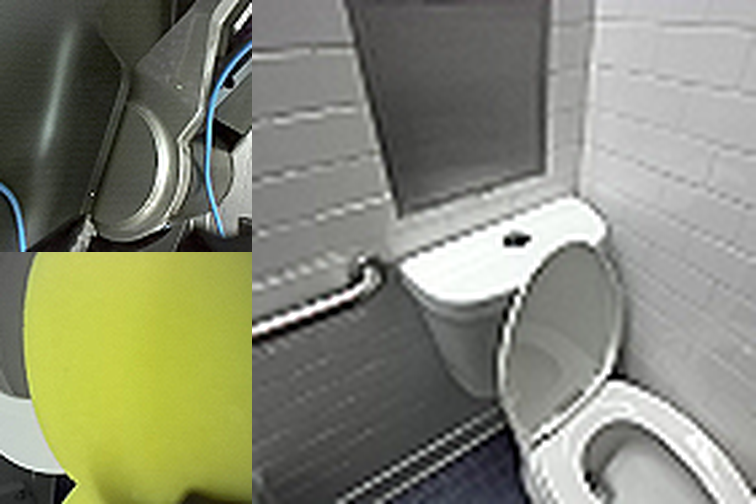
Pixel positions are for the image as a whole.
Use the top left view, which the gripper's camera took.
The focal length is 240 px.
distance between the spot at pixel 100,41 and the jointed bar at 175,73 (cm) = 6.8
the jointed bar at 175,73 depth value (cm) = 19.4
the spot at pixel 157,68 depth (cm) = 20.2
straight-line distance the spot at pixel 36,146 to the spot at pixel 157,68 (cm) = 11.6
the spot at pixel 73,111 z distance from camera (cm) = 19.8
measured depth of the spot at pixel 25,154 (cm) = 18.0
